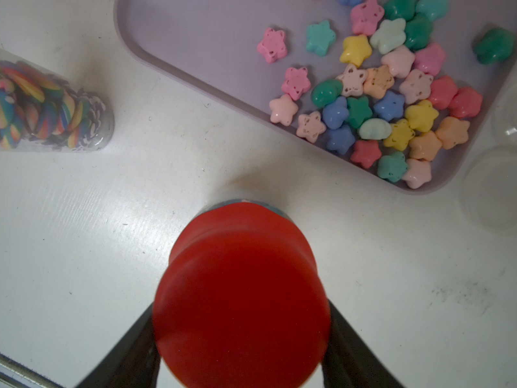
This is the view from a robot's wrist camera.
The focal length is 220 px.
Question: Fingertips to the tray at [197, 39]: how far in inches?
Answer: 7.7

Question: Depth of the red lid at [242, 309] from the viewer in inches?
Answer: 2.8

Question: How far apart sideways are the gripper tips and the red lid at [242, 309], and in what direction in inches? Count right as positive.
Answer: +0.1

